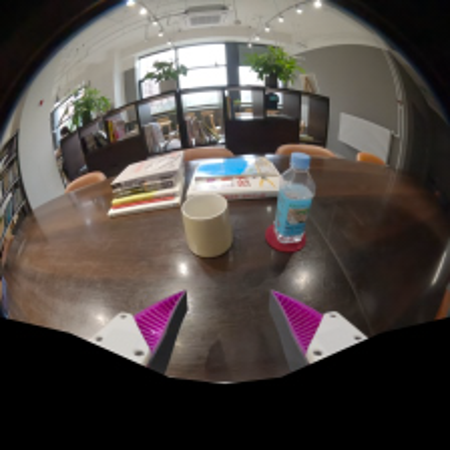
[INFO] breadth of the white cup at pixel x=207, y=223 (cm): 8
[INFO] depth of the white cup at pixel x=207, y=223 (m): 0.28
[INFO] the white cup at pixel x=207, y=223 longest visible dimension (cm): 12
